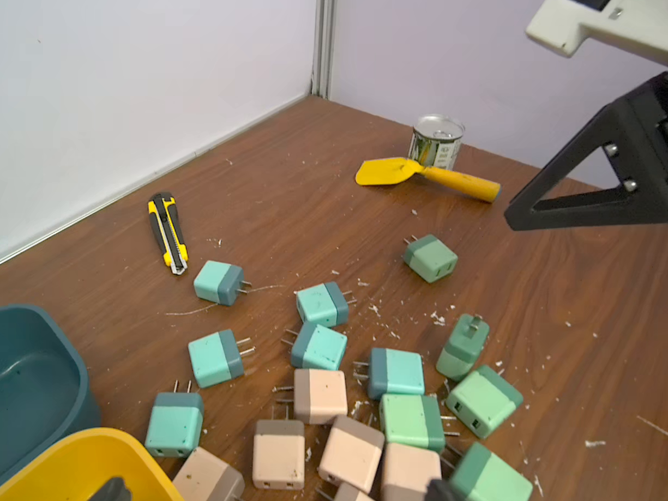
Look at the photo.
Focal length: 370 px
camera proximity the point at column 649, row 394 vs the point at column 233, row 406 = the point at column 233, row 406
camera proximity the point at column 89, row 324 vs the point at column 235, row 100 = the point at column 89, row 324
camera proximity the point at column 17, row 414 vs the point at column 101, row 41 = the point at column 17, row 414
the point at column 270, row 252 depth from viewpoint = 471mm
